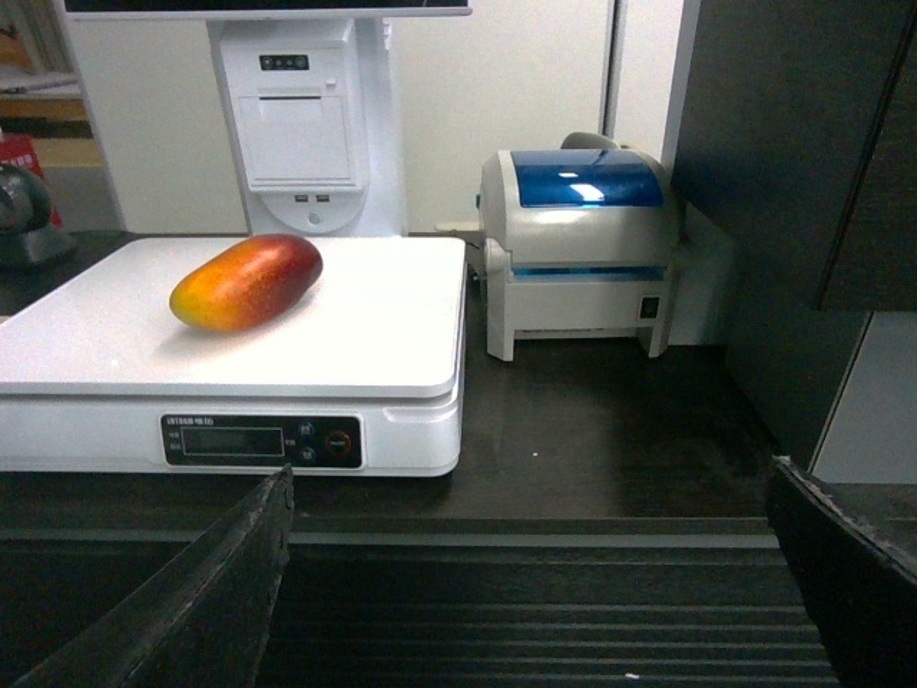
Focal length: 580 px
Along the approach axis only, how far from the fingertips to the mango @ (260, 278) (centimetres)?
30.2 cm
Could you tell me how far to the left or right the mango @ (260, 278) is from the fingers (centimetres)?
16.1 cm left
